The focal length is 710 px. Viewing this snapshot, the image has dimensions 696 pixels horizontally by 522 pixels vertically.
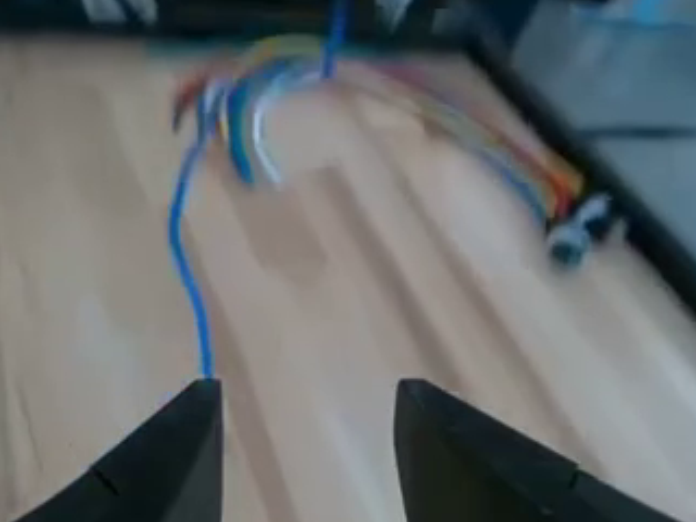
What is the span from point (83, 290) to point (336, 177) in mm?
186

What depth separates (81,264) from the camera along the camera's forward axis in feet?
1.09

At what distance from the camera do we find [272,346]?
1.111 ft

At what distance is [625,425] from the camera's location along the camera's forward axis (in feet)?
1.26

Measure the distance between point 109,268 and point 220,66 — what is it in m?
0.21

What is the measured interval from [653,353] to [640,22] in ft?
10.66

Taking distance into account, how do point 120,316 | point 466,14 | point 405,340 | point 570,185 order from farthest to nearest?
point 466,14, point 570,185, point 405,340, point 120,316

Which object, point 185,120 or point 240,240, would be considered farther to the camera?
point 185,120

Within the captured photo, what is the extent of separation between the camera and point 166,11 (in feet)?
1.60

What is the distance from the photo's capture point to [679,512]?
1.167ft

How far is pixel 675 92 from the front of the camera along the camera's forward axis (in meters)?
2.89

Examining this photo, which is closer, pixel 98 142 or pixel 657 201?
pixel 98 142

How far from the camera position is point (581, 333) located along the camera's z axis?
0.42 meters

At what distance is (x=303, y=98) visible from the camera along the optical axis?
19.68 inches

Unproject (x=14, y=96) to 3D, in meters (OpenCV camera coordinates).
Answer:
(-0.201, -0.100, 0.401)

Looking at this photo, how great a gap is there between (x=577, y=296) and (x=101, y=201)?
287mm

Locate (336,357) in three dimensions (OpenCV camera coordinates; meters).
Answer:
(-0.007, 0.048, 0.348)

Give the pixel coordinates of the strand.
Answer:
[179,251]
